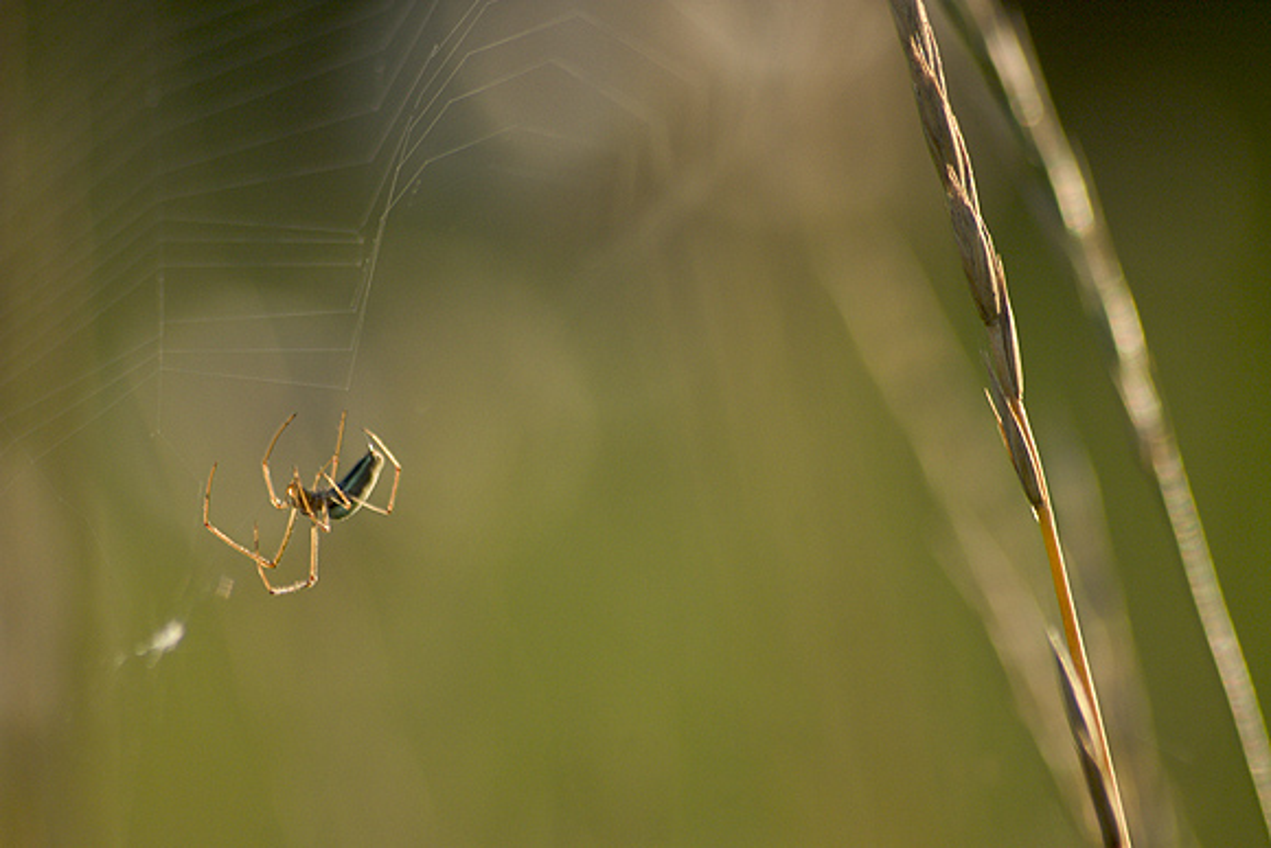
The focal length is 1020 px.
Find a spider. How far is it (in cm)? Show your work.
Location: (314, 502)
Edges: (237, 551), (391, 452)
Apparent span = √((391 - 237)² + (551 - 452)²) = 183 px
True span ≈ 1.4 cm
Depth = focal length × true span / apparent span = 1020 × 1.4 / 183 = 7.8 cm
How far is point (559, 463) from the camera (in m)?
0.103
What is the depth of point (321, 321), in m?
0.097
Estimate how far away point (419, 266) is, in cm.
11.1
